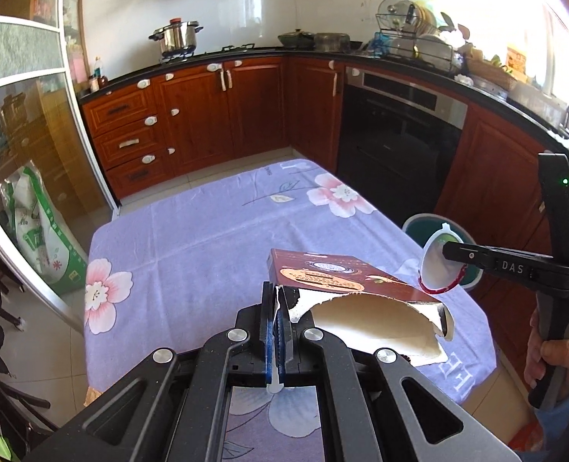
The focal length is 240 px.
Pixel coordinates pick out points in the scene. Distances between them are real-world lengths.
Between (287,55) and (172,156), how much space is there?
3.105 feet

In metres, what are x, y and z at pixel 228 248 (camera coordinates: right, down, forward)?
(-0.095, 0.029, 0.392)

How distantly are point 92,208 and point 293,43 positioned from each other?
1.64 meters

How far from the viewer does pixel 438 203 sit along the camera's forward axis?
2.392 ft

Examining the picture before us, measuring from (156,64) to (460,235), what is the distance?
192.4cm

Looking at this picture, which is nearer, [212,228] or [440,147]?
[212,228]

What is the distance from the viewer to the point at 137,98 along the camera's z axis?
934mm

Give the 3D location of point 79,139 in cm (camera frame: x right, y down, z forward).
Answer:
(-107.0, -48.5, 81.6)

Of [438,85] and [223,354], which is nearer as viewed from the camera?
[223,354]

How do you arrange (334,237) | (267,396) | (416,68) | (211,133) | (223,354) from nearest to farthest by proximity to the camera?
(223,354) < (267,396) < (334,237) < (416,68) < (211,133)

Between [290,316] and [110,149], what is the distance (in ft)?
4.71

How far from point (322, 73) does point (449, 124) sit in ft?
2.34

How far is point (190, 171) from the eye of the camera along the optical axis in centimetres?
138.5

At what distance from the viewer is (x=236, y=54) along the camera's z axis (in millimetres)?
1039

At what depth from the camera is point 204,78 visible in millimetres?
1053

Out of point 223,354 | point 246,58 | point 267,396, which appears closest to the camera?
point 223,354

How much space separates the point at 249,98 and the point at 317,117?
432 mm

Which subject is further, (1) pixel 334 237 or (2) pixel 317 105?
(2) pixel 317 105

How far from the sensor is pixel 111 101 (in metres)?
0.85

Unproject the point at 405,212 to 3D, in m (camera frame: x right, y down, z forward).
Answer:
(0.518, -0.077, 0.913)

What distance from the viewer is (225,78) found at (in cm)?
109.9

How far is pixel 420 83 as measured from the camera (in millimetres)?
586

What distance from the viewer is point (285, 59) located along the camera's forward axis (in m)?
1.18
